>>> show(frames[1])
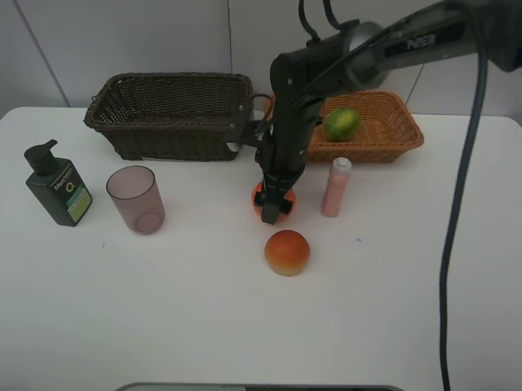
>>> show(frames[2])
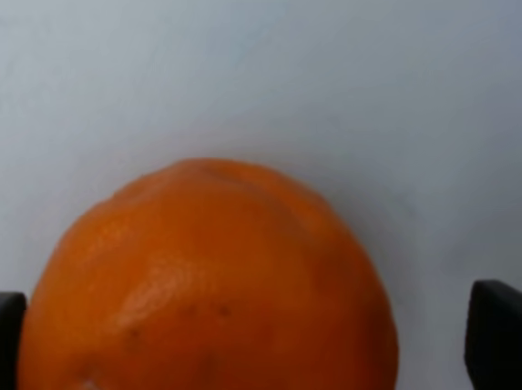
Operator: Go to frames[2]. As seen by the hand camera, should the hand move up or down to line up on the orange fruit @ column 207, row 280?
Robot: Up
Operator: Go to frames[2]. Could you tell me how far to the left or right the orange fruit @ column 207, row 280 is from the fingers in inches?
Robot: 0.3 in left
